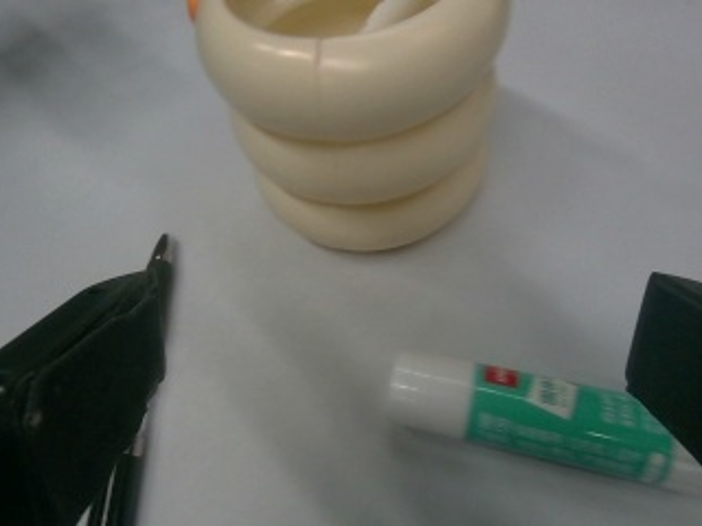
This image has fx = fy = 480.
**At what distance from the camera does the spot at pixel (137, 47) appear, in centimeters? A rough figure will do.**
32 cm

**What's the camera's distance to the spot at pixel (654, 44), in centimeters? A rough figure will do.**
25 cm

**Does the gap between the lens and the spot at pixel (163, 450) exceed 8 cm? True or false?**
true

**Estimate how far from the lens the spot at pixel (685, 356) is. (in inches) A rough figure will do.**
3 in

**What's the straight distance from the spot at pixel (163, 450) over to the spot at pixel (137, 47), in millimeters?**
266 mm

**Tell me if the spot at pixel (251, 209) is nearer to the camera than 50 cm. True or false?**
true

